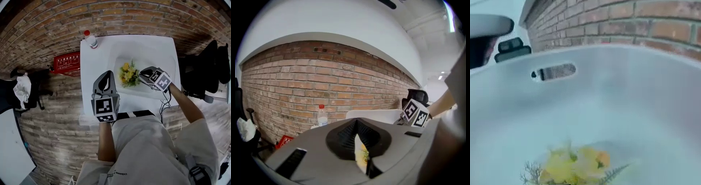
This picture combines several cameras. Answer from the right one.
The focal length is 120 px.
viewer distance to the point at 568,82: 223 mm.
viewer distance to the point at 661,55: 130 mm.
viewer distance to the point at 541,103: 216 mm.
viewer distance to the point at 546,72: 1692 mm.
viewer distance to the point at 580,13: 594 mm.
